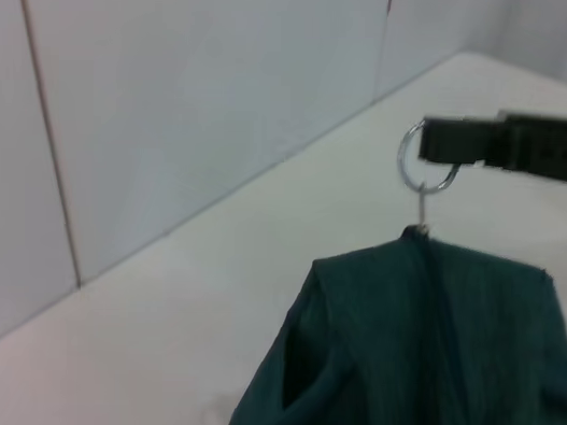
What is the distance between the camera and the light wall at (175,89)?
48.0 cm.
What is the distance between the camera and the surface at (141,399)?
42.6 cm.
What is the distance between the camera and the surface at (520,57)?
105.0 cm.
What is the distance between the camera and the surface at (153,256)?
52.8 cm.
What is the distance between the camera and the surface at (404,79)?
76.3 cm.
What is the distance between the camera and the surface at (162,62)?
45.7 cm.
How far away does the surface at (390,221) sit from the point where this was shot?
57.9 cm.
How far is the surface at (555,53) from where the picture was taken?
119.9 cm.
